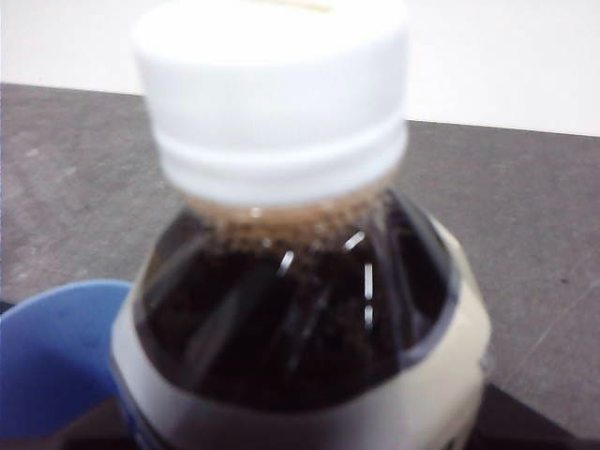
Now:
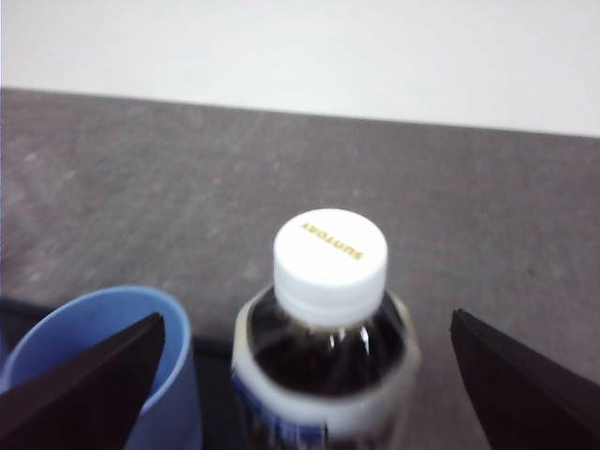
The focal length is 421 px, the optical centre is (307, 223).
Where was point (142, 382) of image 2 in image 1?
on the gripper
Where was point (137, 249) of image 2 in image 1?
[133, 249]
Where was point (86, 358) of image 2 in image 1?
on the gripper
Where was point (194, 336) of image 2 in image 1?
hidden
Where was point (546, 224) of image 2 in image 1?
[579, 230]
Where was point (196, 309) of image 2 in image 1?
hidden
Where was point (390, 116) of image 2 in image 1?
[407, 116]
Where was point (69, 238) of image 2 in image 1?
[63, 235]
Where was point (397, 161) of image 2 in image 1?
[414, 162]
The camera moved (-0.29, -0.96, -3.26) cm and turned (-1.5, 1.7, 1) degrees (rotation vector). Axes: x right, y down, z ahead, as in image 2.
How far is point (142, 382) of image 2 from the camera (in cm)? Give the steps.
Match in image 1: it moves with the camera, so can't triangulate
Depth: about 10.9 cm
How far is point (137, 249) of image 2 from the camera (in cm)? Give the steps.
Match in image 1: (133, 249)
Lens distortion: small
With the camera's turn undone = (133, 249) rotated by (1.5, -1.7, -1) degrees = (119, 241)
Disparity in x = 119 - 137 = -18 px
Pixels from centre = 119 - 307 = -188 px
Depth = (focal length * move right - pixels from centre * move ahead) / disparity = (421 * (-0.29) - (-188) * (-3.26)) / (-18) = (-122.09 - 612.88) / (-18) = -734.97 / (-18) = 40.8 cm
